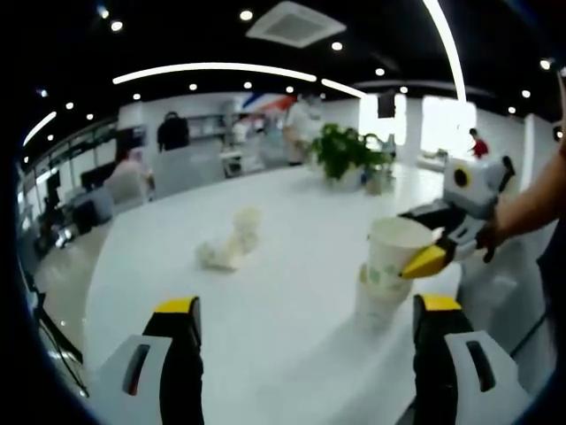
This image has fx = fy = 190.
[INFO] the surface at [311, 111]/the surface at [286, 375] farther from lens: the surface at [311, 111]
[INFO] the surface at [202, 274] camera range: 34.4 cm
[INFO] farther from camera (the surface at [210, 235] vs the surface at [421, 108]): the surface at [421, 108]
